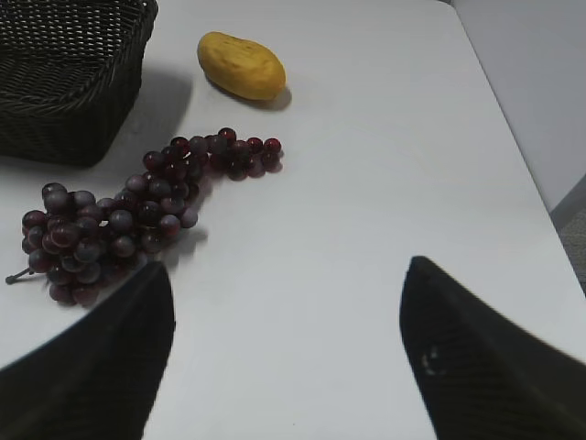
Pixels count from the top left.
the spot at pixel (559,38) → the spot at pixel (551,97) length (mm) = 57
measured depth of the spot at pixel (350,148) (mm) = 466
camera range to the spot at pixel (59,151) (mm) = 398
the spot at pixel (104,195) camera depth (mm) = 409
